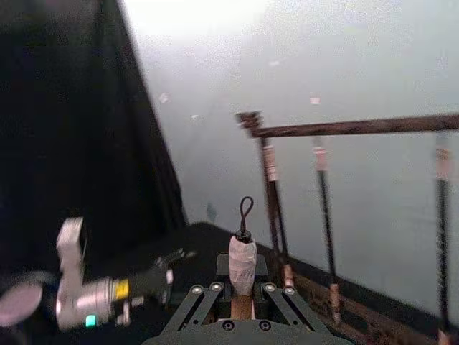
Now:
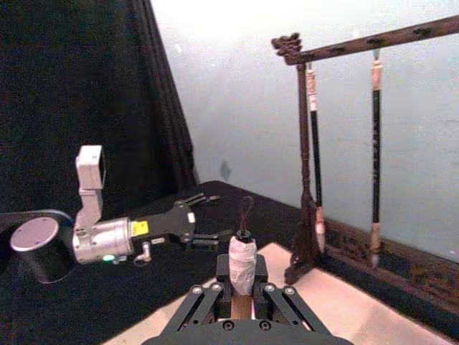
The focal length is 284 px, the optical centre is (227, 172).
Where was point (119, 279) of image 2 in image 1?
[104, 334]
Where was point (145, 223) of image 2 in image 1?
[126, 283]
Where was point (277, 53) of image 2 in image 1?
[241, 126]
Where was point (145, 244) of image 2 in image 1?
[125, 304]
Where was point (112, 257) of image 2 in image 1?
[94, 318]
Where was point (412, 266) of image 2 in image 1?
[368, 323]
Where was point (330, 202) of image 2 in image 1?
[307, 247]
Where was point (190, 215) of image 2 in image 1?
[168, 273]
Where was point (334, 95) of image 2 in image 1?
[302, 152]
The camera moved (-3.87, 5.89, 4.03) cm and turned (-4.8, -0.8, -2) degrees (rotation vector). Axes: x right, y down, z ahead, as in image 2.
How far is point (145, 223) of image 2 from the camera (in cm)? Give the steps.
In image 1: (126, 283)
Lens distortion: small
Corrected for the turn = (126, 283) rotated by (4.8, 0.8, 2) degrees = (130, 253)
Parallax in y = 253 - 223 = 30 px
Pixels from centre = 253 - 172 = 81 px
Depth = (focal length * move down - pixels from centre * move ahead) / parallax = (284 * 5.89 - 81 * 4.03) / 30 = (1672.76 - 326.43) / 30 = 1346.33 / 30 = 44.9 cm
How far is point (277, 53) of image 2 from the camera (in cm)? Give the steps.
In image 1: (241, 126)
Lens distortion: small
Corrected for the turn = (241, 126) rotated by (4.8, 0.8, 2) degrees = (247, 102)
Parallax in y = 102 - 53 = 49 px
Pixels from centre = 102 - 172 = -70 px
Depth = (focal length * move down - pixels from centre * move ahead) / parallax = (284 * 5.89 - (-70) * 4.03) / 49 = (1672.76 - (-282.1)) / 49 = 1954.86 / 49 = 39.9 cm
